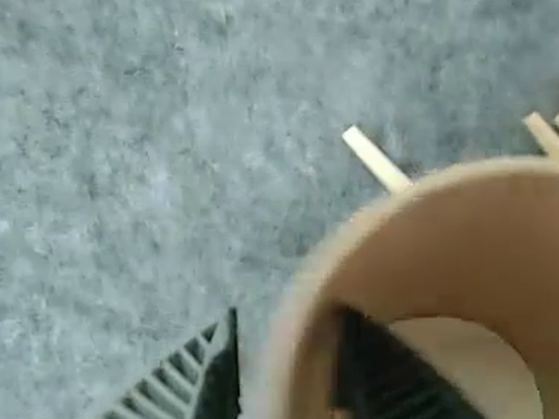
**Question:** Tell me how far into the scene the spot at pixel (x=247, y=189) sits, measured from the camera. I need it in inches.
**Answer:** 8

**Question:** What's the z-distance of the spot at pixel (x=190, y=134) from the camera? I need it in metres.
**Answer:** 0.20

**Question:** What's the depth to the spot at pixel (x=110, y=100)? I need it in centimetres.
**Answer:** 20

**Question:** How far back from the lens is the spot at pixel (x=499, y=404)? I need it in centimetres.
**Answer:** 19

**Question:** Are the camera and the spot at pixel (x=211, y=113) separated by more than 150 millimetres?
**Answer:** yep

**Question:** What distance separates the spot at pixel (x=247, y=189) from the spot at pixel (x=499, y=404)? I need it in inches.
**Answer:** 4

